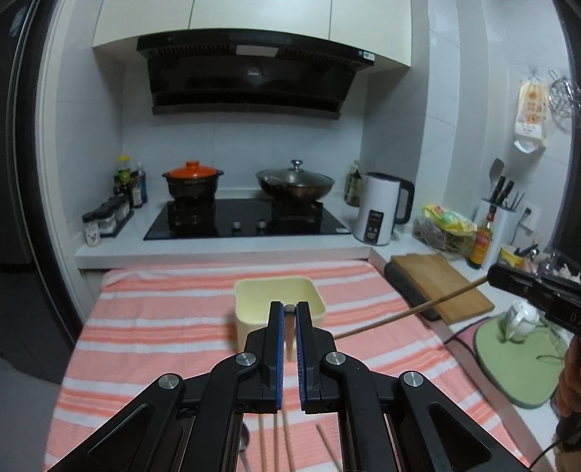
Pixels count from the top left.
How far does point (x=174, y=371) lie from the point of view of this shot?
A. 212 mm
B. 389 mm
B
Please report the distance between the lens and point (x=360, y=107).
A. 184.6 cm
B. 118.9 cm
B
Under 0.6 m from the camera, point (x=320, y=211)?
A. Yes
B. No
B
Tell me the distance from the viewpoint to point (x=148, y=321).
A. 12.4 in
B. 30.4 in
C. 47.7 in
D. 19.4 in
D
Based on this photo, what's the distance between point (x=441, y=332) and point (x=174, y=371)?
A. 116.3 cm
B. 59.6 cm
B
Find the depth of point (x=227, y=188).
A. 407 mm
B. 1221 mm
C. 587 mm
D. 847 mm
B
